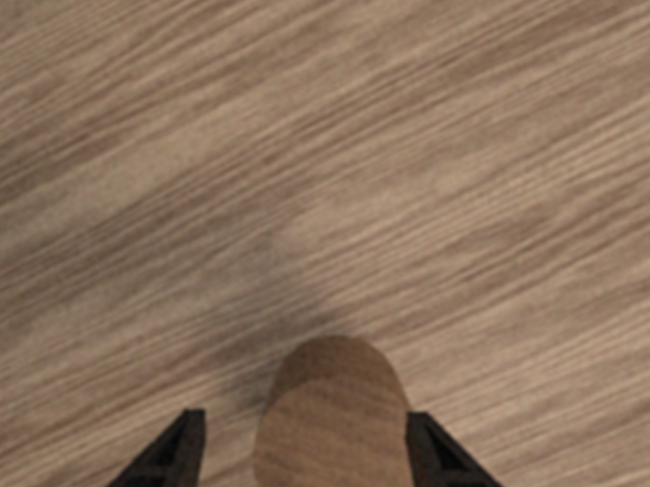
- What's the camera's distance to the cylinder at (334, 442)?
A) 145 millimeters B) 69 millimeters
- A)
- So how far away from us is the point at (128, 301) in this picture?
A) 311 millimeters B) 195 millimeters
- B)
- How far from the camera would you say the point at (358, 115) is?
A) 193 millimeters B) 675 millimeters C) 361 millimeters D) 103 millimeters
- A)
